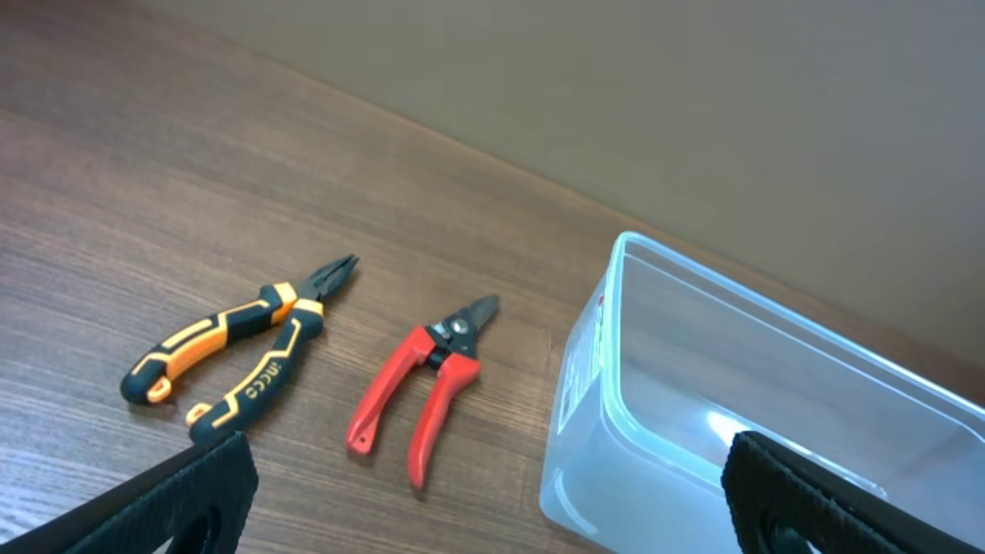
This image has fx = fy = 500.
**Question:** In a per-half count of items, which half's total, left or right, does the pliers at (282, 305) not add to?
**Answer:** Right.

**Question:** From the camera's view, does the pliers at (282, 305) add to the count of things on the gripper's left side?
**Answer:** Yes.

